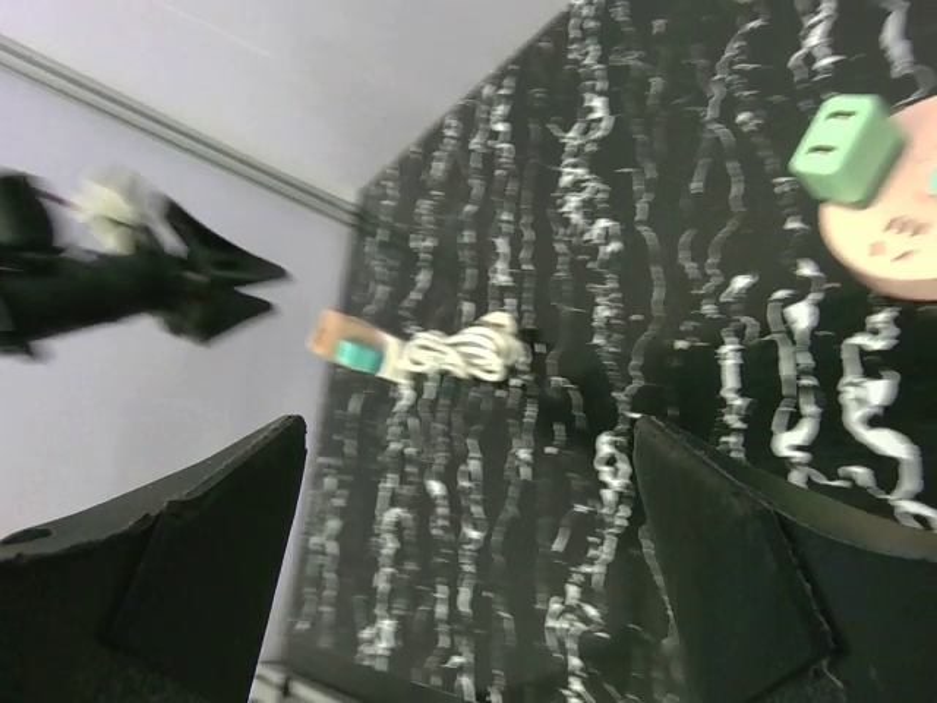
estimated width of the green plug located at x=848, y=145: 47 mm
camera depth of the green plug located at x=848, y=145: 270 mm
